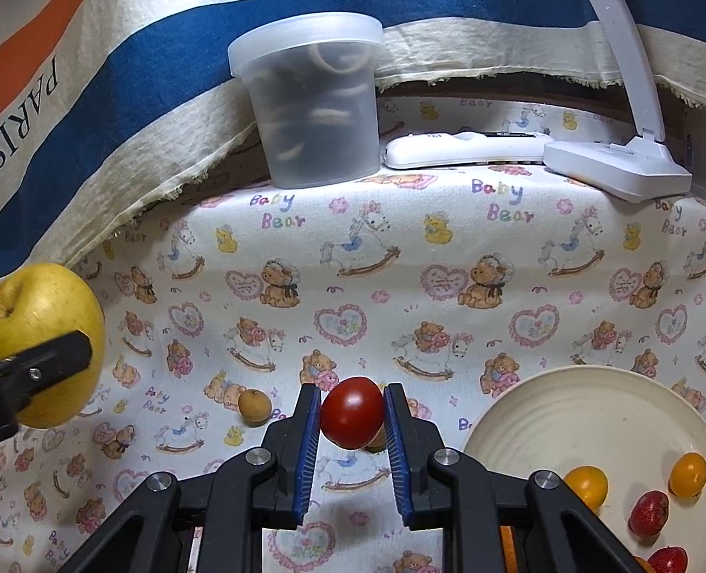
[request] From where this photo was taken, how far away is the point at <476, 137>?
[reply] 21.2 centimetres
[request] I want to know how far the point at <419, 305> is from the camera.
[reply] 20.9 centimetres
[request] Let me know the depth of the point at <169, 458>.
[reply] 19.0 centimetres
